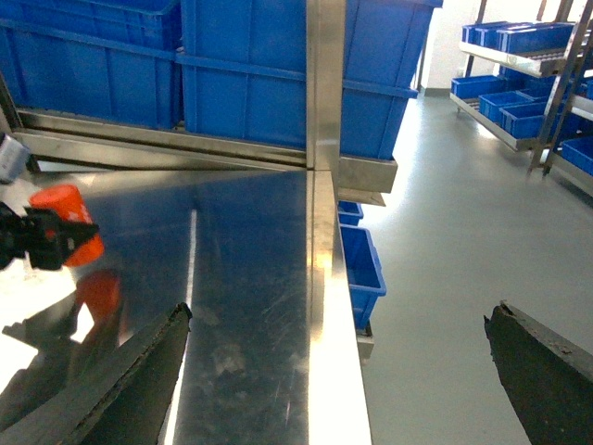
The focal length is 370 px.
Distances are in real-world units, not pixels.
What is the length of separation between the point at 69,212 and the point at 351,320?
330 mm

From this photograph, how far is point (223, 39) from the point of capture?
0.692 m

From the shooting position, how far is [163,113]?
81.9 centimetres

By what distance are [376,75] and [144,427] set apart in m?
0.750

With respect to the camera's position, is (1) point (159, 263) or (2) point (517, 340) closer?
(2) point (517, 340)

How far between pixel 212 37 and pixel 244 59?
0.224ft

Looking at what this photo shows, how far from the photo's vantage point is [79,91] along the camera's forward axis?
2.617 ft

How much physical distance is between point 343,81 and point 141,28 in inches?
16.36

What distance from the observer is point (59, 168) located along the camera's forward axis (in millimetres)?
788

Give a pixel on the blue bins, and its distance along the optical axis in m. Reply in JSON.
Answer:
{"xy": [250, 69], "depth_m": 0.708}

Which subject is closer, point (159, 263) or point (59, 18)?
point (159, 263)

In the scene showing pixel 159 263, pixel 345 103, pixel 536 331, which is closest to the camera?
pixel 536 331

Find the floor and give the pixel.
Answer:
(444, 223)

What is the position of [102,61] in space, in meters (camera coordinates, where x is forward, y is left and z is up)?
(0.762, 0.413, 0.351)

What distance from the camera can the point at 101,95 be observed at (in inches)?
31.50

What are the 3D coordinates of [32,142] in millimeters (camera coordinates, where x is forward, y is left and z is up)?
(722, 528, 174)

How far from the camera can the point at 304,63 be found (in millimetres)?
706

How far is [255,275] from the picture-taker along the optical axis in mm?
454

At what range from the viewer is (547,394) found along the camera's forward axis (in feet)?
0.253
